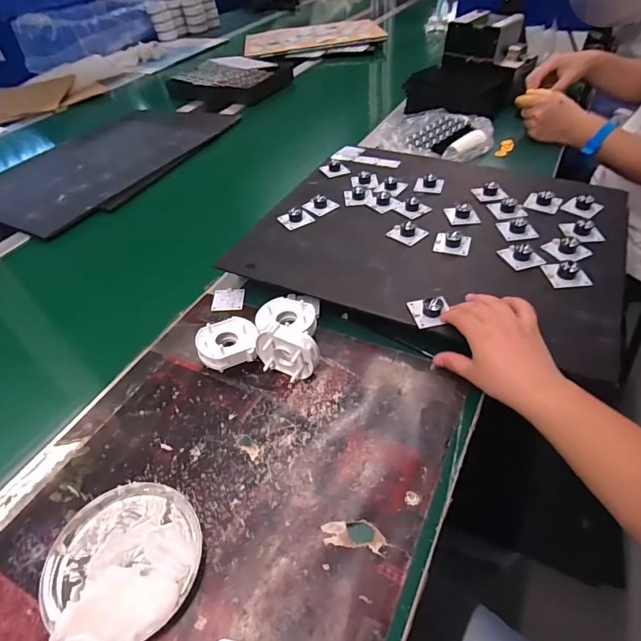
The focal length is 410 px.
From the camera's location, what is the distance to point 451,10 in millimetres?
1219

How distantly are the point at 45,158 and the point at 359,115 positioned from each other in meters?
0.90

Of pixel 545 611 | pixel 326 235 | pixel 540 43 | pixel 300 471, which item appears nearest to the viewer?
pixel 300 471

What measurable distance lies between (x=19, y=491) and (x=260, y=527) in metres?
0.25

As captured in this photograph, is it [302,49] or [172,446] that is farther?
[302,49]

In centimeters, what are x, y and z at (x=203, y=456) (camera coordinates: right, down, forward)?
(-11.7, 13.8, 39.6)

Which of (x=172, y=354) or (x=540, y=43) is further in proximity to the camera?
(x=540, y=43)

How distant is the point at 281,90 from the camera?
1257 mm

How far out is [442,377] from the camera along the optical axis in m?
0.45

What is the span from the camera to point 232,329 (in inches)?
18.81

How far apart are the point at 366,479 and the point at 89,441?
0.29 metres

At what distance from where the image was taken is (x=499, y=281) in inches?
20.32

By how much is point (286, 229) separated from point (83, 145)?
0.73 metres

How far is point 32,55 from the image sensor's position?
1.78 metres

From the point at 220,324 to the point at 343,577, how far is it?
0.30m

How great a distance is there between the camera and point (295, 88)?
50.67 inches

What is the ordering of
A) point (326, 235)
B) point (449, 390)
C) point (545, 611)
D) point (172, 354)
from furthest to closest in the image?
point (545, 611) > point (326, 235) > point (172, 354) > point (449, 390)

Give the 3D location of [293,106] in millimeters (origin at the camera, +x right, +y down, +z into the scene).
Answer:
(-80, -607, 1240)

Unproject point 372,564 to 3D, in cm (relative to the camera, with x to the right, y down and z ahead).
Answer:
(4.3, 20.0, 31.7)

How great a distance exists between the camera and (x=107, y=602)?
0.920 feet

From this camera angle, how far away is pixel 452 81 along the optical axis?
101.6cm

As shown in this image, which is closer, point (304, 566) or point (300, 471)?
point (304, 566)

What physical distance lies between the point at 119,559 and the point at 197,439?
12.4cm
